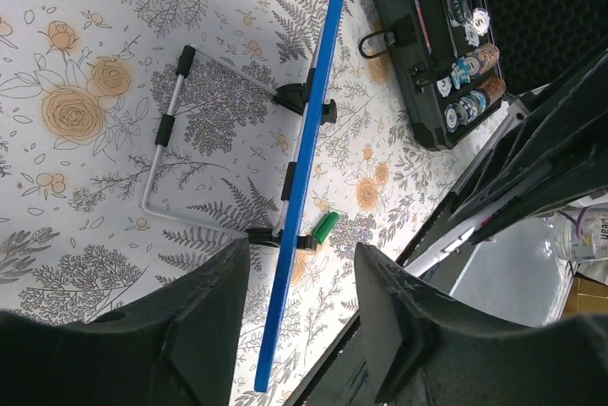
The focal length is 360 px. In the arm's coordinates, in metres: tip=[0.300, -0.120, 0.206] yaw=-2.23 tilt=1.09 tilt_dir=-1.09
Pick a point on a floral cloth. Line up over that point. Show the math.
Floral cloth: at (60, 69)
Going straight down, the gripper lands at: (155, 240)
Error right in the image ≈ -0.071 m
Error up in the image ≈ 0.123 m
Image right, in the arm's axes = (cos(yaw), sin(yaw)) = (cos(-2.23), sin(-2.23)) = (-0.612, -0.790)
Image up, in the arm's axes = (-sin(yaw), cos(yaw)) = (0.790, -0.612)
Move = error right * image right + error up * image up = -0.071 * (-0.612, -0.790) + 0.123 * (0.790, -0.612) = (0.141, -0.019) m
Target = tip + move = (0.300, -0.120) + (0.141, -0.019) = (0.441, -0.139) m
Length of the move = sqrt(0.141^2 + (-0.019)^2) = 0.142 m
Lined up already (within 0.02 m)? 0.142 >= 0.02, so no
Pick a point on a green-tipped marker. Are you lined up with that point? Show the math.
Green-tipped marker: at (324, 227)
Going straight down, the gripper lands at: (155, 240)
Error right in the image ≈ 0.182 m
Error up in the image ≈ 0.011 m
Image right, in the arm's axes = (cos(yaw), sin(yaw)) = (cos(-2.23), sin(-2.23)) = (-0.612, -0.790)
Image up, in the arm's axes = (-sin(yaw), cos(yaw)) = (0.790, -0.612)
Move = error right * image right + error up * image up = 0.182 * (-0.612, -0.790) + 0.011 * (0.790, -0.612) = (-0.103, -0.151) m
Target = tip + move = (0.300, -0.120) + (-0.103, -0.151) = (0.197, -0.271) m
Length of the move = sqrt((-0.103)^2 + (-0.151)^2) = 0.183 m
Lined up (within 0.02 m)? 0.183 >= 0.02, so no
